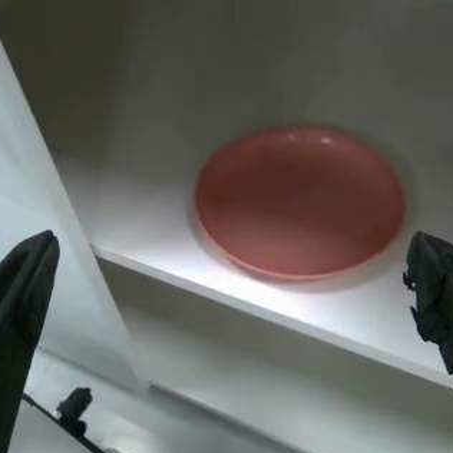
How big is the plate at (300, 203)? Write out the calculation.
Physical size ≈ 16.2 cm
Edge pixels: (195, 203), (404, 203)
Size in pixels = 404 - 195 = 209 px
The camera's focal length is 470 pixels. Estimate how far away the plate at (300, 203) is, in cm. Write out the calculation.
Depth = focal length · physical size / size in pixels = 470 · 16.2 / 209 = 36.4 cm
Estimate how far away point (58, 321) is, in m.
0.52
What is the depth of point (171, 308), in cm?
66.3
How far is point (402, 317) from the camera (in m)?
0.33
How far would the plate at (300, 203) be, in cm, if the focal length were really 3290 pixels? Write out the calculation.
Depth = focal length · physical size / size in pixels = 3290 · 16.2 / 209 = 255.0 cm
